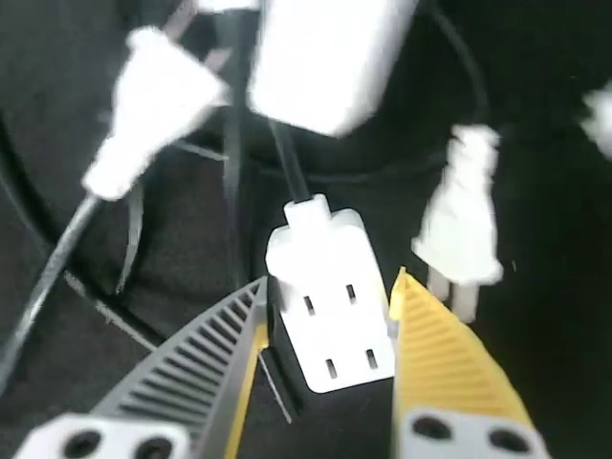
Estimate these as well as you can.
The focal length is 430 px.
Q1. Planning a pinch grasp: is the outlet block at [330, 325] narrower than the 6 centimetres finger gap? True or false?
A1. True

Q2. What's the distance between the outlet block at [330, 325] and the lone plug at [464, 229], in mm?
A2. Roughly 45 millimetres

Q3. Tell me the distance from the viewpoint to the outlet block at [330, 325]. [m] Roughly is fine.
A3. Roughly 0.12 metres

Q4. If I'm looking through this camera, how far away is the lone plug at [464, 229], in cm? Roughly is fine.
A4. Roughly 11 centimetres

